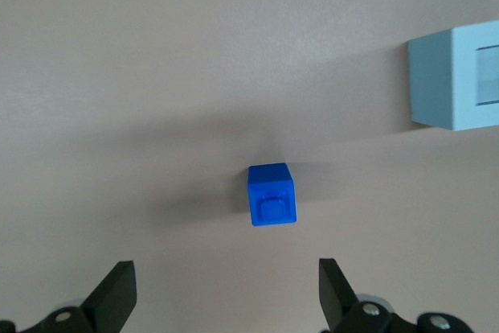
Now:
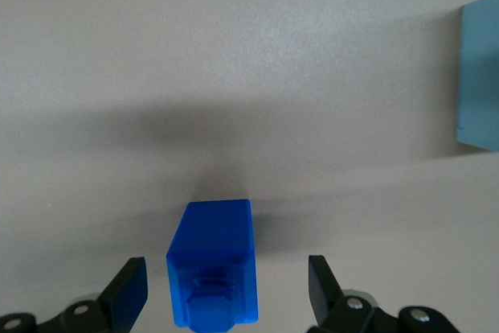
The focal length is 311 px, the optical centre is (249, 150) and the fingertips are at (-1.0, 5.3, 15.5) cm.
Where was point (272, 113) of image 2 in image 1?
[297, 110]
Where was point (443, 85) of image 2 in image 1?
[400, 88]
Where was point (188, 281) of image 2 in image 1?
[259, 197]
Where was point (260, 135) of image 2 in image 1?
[291, 123]
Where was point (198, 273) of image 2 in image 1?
[264, 194]
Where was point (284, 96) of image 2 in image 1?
[304, 100]
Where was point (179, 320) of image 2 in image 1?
[255, 220]
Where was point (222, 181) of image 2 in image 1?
[269, 152]
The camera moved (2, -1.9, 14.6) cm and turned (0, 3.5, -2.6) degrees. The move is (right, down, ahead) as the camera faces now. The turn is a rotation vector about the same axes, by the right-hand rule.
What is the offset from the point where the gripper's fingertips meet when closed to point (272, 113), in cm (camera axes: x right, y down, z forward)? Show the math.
In image 1: (297, 110)
Lens distortion: small
Without the rotation = (297, 110) rotated by (0, -3.5, 2.6) degrees = (279, 112)
Parallax in x = 279 - 272 = 7 px, too small to triangulate
Estimated depth ≈ 20.7 cm
Right of the camera = (x - centre x) × depth / focal length = (272 - 249) × 20.7 / 311 = 1.5 cm
Down from the camera = (y - centre y) × depth / focal length = (113 - 150) × 20.7 / 311 = -2.5 cm
Offset = (right, down, depth) - fingertips = (1.5, -2.5, 20.7) - (-1.0, 5.3, 15.5) = (2.5, -7.8, 5.2) cm
Between the fingers? no
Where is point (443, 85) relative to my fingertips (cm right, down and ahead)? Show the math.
In image 1: (400, 88)
Lens distortion: small
Without the rotation = (400, 88) rotated by (0, -3.5, 2.6) degrees = (380, 96)
Parallax in x = 380 - 443 = -63 px
Pixels from centre = 380 - 249 = 131 px
Depth = (focal length × move right - pixels from centre × move ahead) / parallax = (311 × 2 - 131 × 14.6) / (-63) = (622 - 1912.6) / (-63) = -1290.6 / (-63) = 20.5 cm
Right of the camera ≈ 12.9 cm
Down from the camera ≈ -4.4 cm
Offset = (right, down, depth) - fingertips = (12.9, -4.4, 20.5) - (-1.0, 5.3, 15.5) = (13.9, -9.7, 5.0) cm
Between the fingers? no
